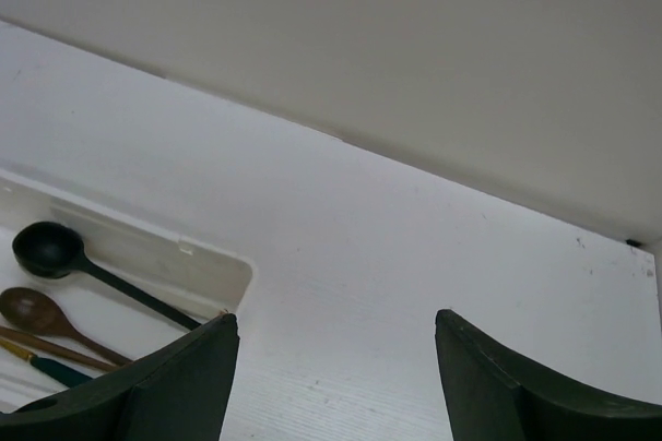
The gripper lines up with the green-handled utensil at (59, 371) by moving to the left.
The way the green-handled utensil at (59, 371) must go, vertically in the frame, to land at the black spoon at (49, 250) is up.
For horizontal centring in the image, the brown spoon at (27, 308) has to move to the right.
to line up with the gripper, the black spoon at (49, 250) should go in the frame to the right.
